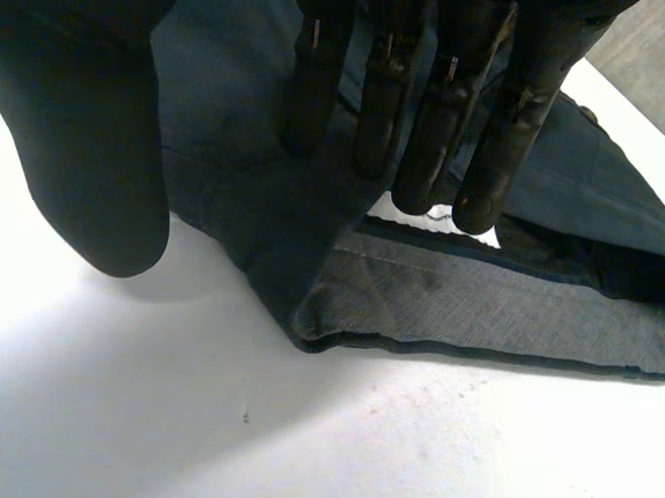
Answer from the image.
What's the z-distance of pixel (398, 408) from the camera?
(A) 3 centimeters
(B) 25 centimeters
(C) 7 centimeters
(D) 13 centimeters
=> (D) 13 centimeters
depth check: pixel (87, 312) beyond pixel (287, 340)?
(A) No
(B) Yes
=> (A) No
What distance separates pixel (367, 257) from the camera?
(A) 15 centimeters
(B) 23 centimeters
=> (A) 15 centimeters
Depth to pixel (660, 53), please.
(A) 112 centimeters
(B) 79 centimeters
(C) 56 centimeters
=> (C) 56 centimeters
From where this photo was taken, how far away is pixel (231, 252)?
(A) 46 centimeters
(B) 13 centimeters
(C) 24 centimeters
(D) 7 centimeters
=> (B) 13 centimeters
